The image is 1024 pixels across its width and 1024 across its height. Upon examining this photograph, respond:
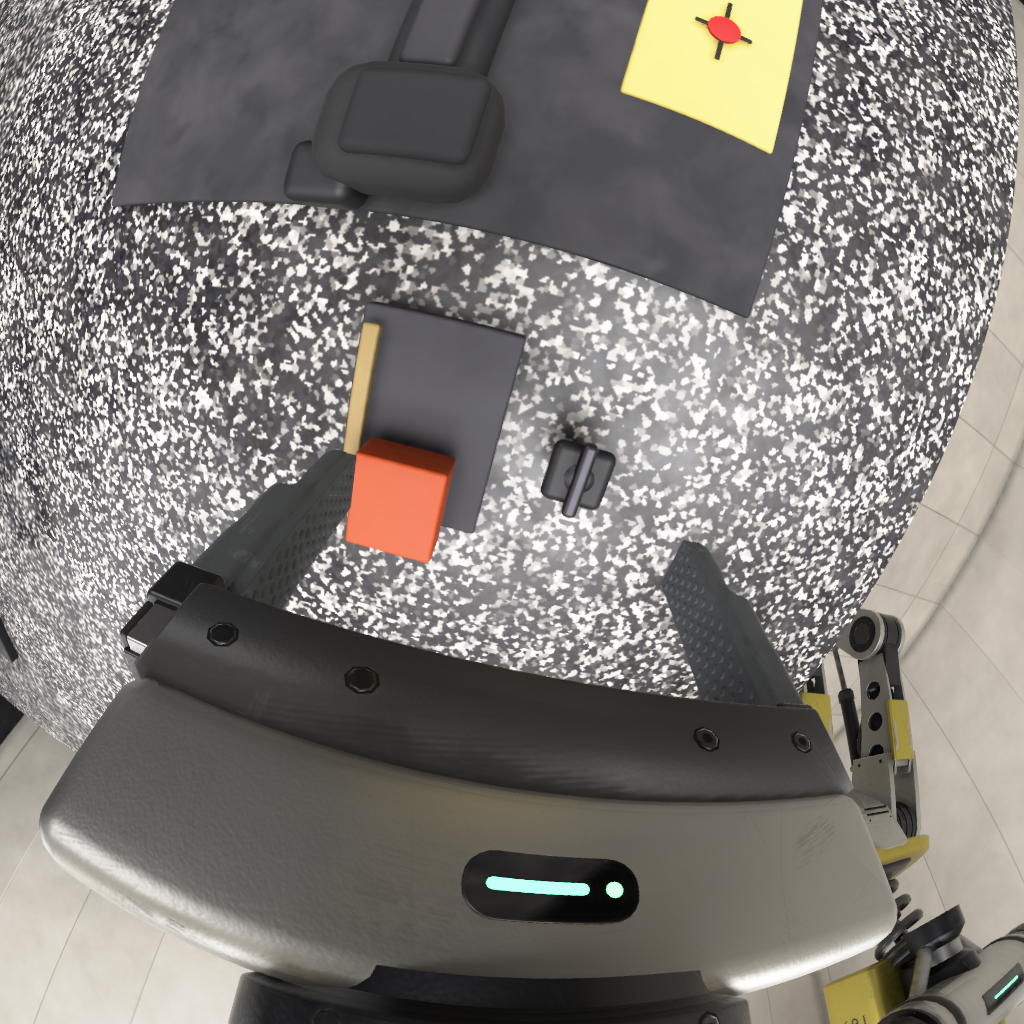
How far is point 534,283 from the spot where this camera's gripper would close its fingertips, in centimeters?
14.7

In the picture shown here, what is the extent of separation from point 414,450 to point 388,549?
5.6cm

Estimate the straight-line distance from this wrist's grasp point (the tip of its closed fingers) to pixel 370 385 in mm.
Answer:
137

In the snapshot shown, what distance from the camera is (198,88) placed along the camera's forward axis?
6.35 inches

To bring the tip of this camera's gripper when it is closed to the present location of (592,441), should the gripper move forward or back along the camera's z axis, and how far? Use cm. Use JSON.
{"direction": "forward", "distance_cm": 11.5}

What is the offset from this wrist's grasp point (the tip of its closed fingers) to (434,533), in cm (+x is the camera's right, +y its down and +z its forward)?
(-4.3, 0.8, 9.5)

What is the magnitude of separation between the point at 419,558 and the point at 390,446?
63 mm

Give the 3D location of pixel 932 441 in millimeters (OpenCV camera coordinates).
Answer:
(312, -52, 247)

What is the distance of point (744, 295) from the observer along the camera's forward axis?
21.7 centimetres

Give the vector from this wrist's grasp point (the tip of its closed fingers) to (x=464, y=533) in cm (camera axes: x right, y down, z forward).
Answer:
(-3.2, 1.0, 14.6)

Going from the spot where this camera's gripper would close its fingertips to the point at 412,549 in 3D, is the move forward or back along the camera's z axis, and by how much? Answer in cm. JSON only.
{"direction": "forward", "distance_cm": 9.9}

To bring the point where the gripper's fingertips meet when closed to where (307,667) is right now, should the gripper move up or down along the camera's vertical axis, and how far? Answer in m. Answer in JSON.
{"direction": "down", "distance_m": 0.016}

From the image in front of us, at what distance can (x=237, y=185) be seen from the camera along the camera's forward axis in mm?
197

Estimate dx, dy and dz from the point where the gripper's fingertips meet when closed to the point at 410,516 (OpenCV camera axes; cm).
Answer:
(-5.5, -0.1, 9.0)

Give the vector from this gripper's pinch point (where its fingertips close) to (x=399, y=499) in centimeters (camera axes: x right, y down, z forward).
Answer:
(-6.0, -1.0, 8.6)

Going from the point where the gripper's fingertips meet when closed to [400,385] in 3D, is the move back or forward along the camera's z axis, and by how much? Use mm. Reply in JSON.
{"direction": "forward", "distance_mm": 90}

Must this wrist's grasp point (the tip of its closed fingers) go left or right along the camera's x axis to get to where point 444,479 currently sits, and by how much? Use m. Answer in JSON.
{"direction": "left", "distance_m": 0.036}

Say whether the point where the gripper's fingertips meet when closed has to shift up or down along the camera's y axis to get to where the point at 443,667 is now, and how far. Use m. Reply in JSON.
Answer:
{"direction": "down", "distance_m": 0.018}

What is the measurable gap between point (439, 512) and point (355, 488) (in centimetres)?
4.7

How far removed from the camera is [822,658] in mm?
339
